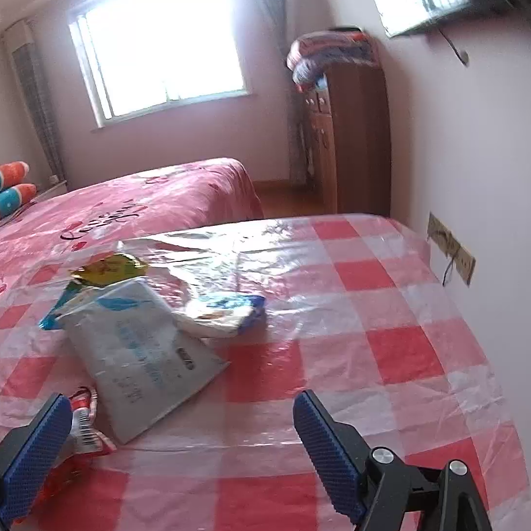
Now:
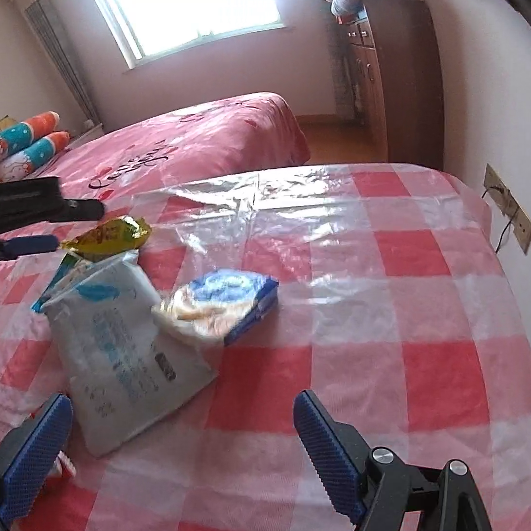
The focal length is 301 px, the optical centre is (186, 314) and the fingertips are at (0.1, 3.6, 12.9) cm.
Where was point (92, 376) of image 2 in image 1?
[119, 369]
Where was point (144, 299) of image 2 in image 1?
[162, 308]
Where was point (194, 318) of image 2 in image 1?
[210, 317]
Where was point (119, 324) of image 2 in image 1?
[140, 327]
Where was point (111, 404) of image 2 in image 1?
[139, 391]
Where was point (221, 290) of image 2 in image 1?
[224, 301]
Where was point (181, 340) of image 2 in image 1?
[198, 337]
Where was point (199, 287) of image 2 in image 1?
[205, 300]
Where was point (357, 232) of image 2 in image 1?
[319, 264]
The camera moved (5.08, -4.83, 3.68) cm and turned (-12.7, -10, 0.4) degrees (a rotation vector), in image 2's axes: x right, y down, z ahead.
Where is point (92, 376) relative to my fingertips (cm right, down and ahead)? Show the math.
In image 1: (119, 369)
Lens distortion: small
Without the rotation = (119, 369) rotated by (12.7, 10, -0.4) degrees = (174, 301)
Disparity in x = 174 − 92 = 82 px
Pixels from centre = 174 − 186 = -12 px
Depth = (focal length × move right − pixels from centre × move ahead) ÷ disparity = (301 × 5.08 − (-12) × 3.68) ÷ 82 = (1529.08 − (-44.16)) ÷ 82 = 1573.24 ÷ 82 = 19.2 cm
Right of the camera ≈ -6.3 cm
Down from the camera ≈ 4.1 cm
Offset = (right, down, depth) − fingertips = (-6.3, 4.1, 19.2) − (0.1, 3.6, 12.9) = (-6.4, 0.5, 6.3) cm
Would closing now pinch that exact spot? no
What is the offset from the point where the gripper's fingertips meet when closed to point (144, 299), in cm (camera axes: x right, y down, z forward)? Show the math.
In image 1: (162, 308)
Lens distortion: small
Without the rotation = (162, 308) rotated by (12.7, 10, -0.4) degrees = (215, 240)
Disparity in x = 215 − 144 = 71 px
Pixels from centre = 215 − 186 = 29 px
Depth = (focal length × move right − pixels from centre × move ahead) ÷ disparity = (301 × 5.08 − 29 × 3.68) ÷ 71 = (1529.08 − 106.72) ÷ 71 = 1422.36 ÷ 71 = 20.0 cm
Right of the camera = (x − centre x) × depth ÷ focal length = (144 − 186) × 20.0 ÷ 301 = -2.8 cm
Down from the camera = (y − centre y) × depth ÷ focal length = (299 − 314) × 20.0 ÷ 301 = -1.0 cm
Offset = (right, down, depth) − fingertips = (-2.8, -1.0, 20.0) − (0.1, 3.6, 12.9) = (-2.9, -4.6, 7.1) cm
Would closing now pinch that exact spot? no
